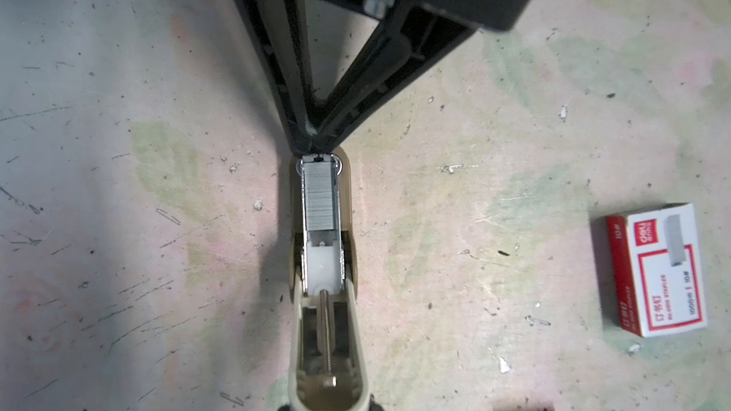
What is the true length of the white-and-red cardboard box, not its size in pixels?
0.051 metres

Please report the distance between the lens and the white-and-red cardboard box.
0.140 metres

